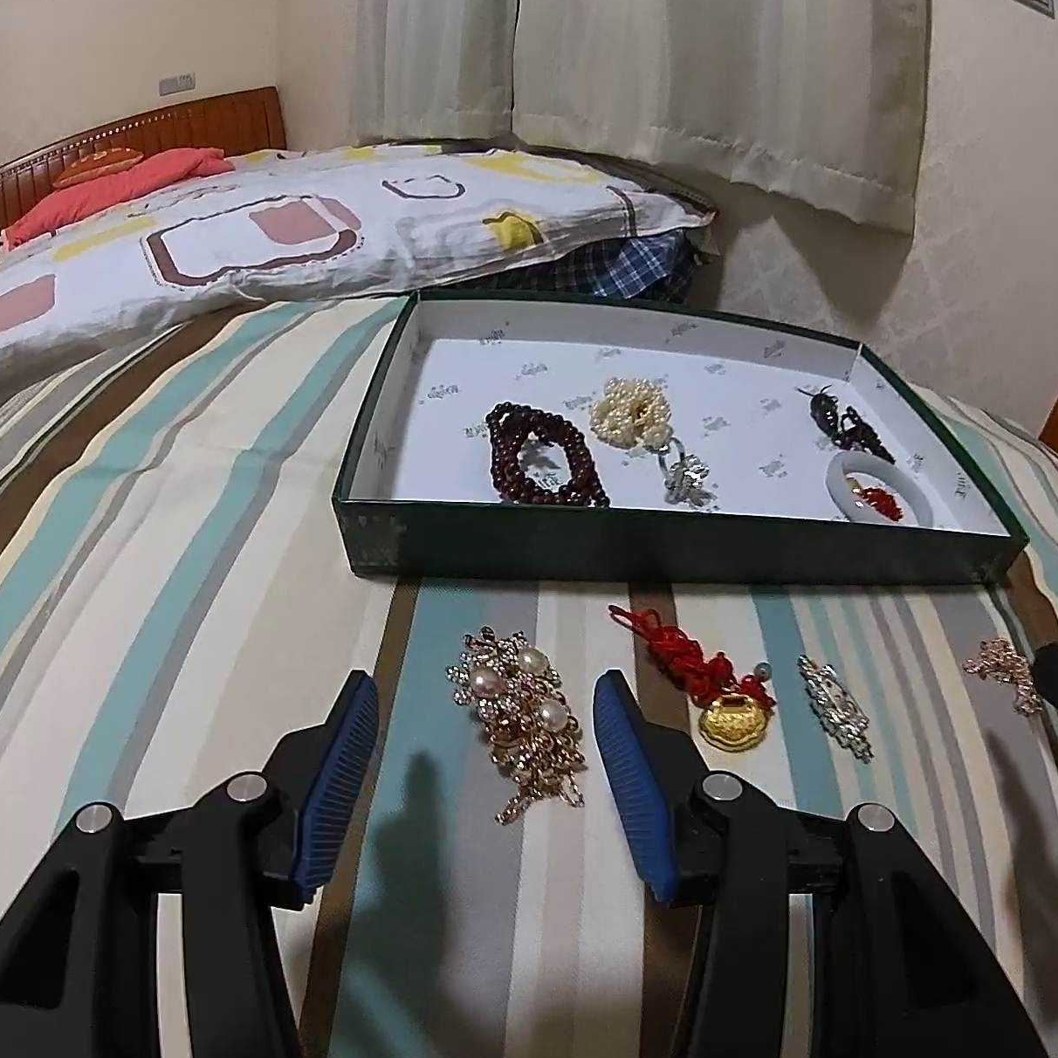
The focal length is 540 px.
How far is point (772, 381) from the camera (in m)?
0.311
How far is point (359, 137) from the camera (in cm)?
128.0
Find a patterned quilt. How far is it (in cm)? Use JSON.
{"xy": [182, 250], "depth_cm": 46.5}
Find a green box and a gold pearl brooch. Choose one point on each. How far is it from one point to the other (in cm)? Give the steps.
Green box: pixel (662, 547), depth ~ 17.4 cm
Gold pearl brooch: pixel (527, 722), depth ~ 14.2 cm
Offset across the image ~ 6.8 cm
Depth offset = 17.4 - 14.2 = 3.2 cm
Total distance = sqrt(offset across the image**2 + depth offset**2) = sqrt(6.8**2 + 3.2**2) = 7.5 cm
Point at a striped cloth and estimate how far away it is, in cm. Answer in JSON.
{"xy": [95, 600], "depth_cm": 17.2}
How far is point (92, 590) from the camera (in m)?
0.175
